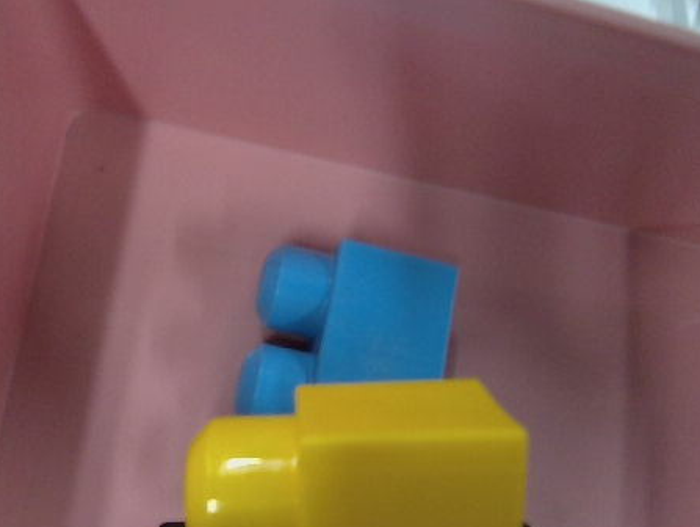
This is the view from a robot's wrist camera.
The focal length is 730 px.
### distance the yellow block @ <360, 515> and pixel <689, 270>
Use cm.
21.6

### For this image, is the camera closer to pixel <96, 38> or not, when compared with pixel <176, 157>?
yes

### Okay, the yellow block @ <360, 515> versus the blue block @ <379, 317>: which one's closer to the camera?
yellow block

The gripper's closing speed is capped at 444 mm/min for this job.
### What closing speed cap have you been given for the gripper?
My gripper's closing speed is capped at 444 mm/min.

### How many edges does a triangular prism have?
A triangular prism has nine edges.

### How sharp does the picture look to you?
Slightly soft and grainy.

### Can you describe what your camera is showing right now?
A yellow toy block is close to the camera at the bottom of the view, above a blue toy block lying in a pink bin.

